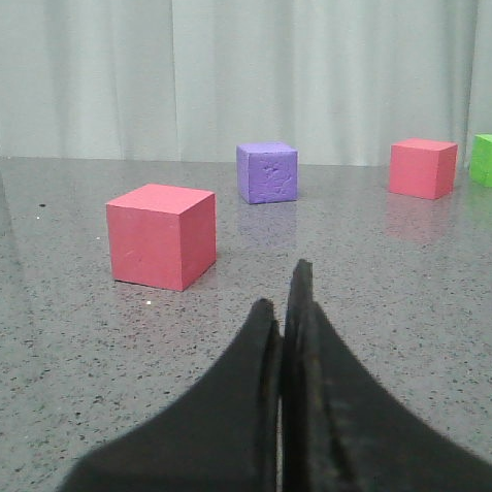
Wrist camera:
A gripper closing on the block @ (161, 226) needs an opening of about 81 millimetres.
